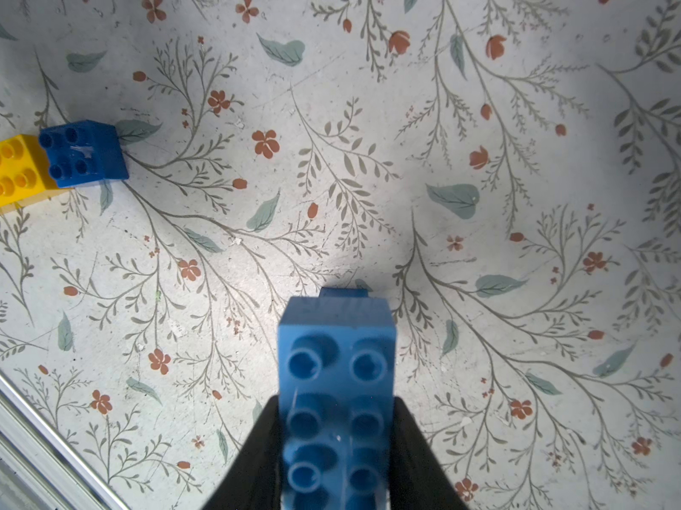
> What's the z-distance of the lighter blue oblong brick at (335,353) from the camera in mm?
69 mm
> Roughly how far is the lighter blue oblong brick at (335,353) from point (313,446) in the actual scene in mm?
25 mm
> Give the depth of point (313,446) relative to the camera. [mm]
74 mm
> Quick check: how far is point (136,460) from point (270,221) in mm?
220 mm
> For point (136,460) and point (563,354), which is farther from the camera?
point (136,460)
